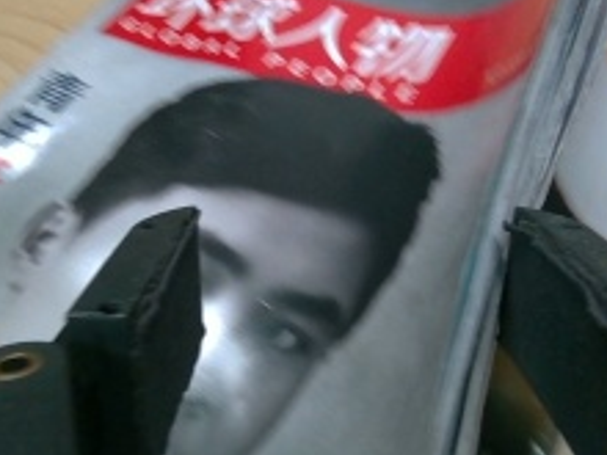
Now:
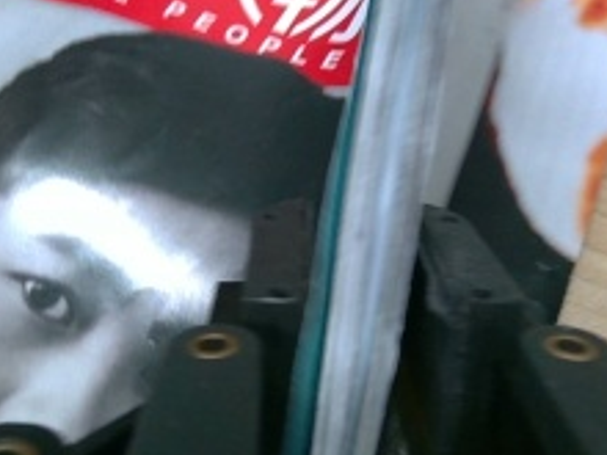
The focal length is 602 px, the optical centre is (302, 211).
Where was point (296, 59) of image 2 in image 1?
[379, 95]
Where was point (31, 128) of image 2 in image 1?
[161, 150]
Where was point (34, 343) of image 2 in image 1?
hidden
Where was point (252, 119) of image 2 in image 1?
[340, 138]
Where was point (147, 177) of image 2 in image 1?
[258, 182]
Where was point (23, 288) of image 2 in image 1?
hidden
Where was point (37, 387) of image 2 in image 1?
hidden
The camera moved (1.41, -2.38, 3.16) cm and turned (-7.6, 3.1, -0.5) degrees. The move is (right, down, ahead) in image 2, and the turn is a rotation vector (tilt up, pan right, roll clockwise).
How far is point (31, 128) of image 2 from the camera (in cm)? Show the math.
Match in image 1: (161, 150)
Lens distortion: small
Without the rotation = (161, 150) rotated by (7.6, -3.1, 0.5) degrees = (123, 65)
Parallax in x = 123 - 31 = 92 px
Pixels from centre = 123 - 302 = -179 px
Depth = (focal length × move right - pixels from centre × move ahead) / parallax = (602 × 1.41 - (-179) × 3.16) / 92 = (848.82 - (-565.64)) / 92 = 1414.46 / 92 = 15.4 cm
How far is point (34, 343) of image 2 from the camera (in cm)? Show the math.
Match in image 1: hidden, so can't triangulate
Depth by eye ≈ 12.2 cm
